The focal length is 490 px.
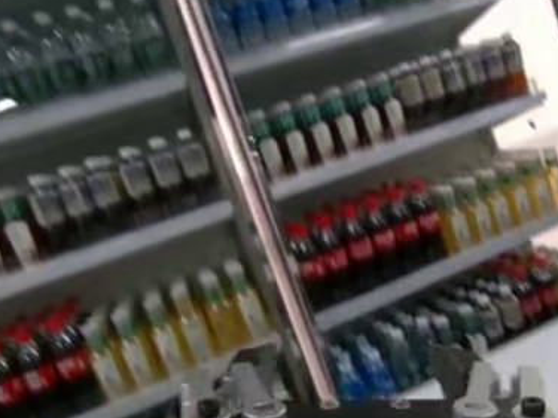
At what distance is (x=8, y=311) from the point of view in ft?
4.637

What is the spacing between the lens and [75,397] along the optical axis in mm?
1161

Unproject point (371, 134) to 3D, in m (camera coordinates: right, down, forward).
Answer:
(0.252, -0.201, 1.320)

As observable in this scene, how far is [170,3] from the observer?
43.82 inches

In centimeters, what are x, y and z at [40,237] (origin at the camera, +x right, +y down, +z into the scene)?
(-55.1, 6.7, 119.2)

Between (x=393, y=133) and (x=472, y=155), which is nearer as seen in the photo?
(x=393, y=133)

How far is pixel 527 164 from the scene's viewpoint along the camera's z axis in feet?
4.530

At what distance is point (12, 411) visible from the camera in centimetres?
113.2

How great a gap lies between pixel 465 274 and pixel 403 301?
23.5 centimetres

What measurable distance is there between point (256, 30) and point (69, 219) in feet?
2.206

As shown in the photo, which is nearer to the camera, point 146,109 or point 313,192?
point 146,109

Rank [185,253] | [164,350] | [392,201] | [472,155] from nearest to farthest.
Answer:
[164,350], [392,201], [185,253], [472,155]

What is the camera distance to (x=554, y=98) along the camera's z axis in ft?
6.680

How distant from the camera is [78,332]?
46.28 inches

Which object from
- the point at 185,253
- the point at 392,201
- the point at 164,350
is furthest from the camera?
the point at 185,253

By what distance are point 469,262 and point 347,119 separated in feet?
1.697

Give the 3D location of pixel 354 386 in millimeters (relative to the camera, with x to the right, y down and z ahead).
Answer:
(199, 463, 1247)

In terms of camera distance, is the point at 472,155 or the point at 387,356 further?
the point at 472,155

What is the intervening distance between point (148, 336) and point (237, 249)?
43.6cm

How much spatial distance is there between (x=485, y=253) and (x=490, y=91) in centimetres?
48.3

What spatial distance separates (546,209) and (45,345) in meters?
1.384

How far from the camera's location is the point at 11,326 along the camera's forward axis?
4.201 feet

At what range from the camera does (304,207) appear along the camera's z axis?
1.556 m
